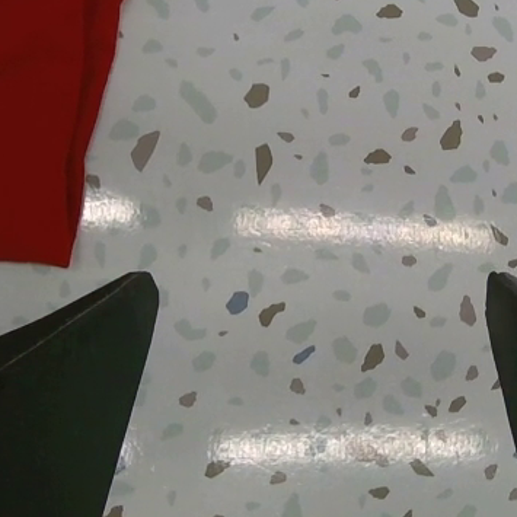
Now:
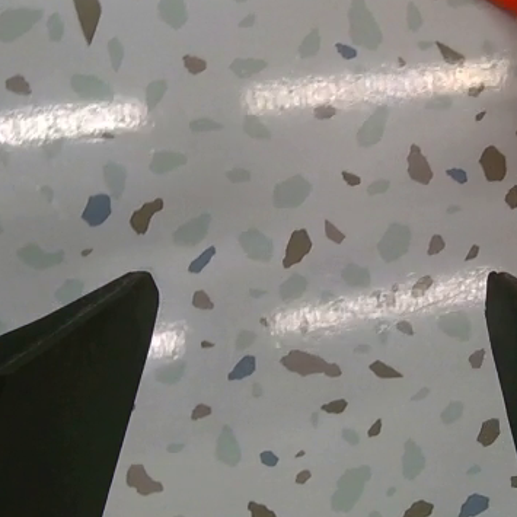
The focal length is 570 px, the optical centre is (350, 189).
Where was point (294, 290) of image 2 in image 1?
[366, 391]
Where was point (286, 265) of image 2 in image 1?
[363, 370]
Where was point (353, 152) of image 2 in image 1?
[423, 293]
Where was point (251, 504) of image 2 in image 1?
out of view
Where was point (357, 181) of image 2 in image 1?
[423, 315]
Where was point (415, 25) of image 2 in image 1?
[478, 210]
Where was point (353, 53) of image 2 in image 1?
[434, 223]
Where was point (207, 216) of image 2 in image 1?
[314, 321]
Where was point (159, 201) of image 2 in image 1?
[282, 304]
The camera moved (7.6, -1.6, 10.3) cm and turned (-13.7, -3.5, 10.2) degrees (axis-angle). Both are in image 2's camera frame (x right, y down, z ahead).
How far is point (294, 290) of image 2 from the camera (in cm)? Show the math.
Match in image 1: (366, 391)
Lens distortion: small
Without the rotation = (366, 391) rotated by (13.7, 3.5, -10.2) degrees = (421, 240)
Disparity in x = 421 - 294 = 127 px
Pixels from centre = 421 - 350 = 71 px
Depth = (focal length * move right - pixels from centre * move ahead) / disparity = (570 * 7.6 - 71 * 10.3) / 127 = (4332 - 731.3) / 127 = 3600.7 / 127 = 28.4 cm
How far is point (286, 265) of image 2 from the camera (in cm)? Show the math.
Match in image 1: (363, 370)
Lens distortion: small
Without the rotation = (363, 370) rotated by (13.7, 3.5, -10.2) degrees = (415, 221)
Disparity in x = 415 - 286 = 129 px
Pixels from centre = 415 - 350 = 65 px
Depth = (focal length * move right - pixels from centre * move ahead) / disparity = (570 * 7.6 - 65 * 10.3) / 129 = (4332 - 669.5) / 129 = 3662.5 / 129 = 28.4 cm
